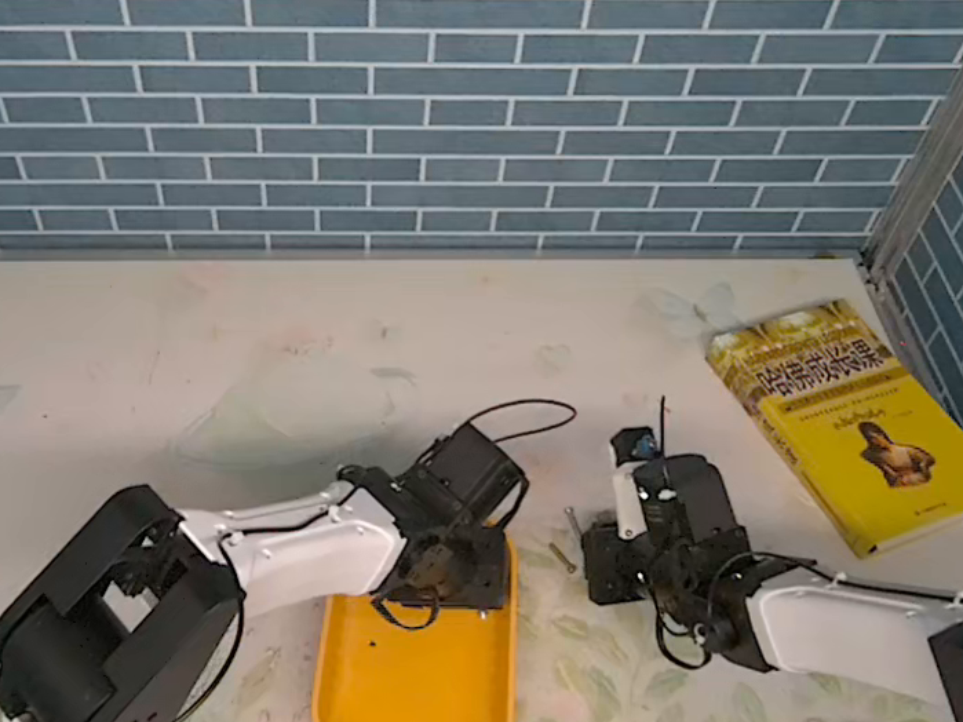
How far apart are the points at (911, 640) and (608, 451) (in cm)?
36.0
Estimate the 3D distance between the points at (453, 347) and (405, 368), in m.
0.061
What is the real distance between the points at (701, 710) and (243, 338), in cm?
60.6
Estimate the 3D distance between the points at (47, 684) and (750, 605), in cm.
44.7
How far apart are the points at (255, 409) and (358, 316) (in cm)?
17.4
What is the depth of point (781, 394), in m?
1.065
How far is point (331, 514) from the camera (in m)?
0.642
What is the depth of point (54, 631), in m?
0.529
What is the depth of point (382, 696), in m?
0.890
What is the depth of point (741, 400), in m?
1.091
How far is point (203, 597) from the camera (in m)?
0.508
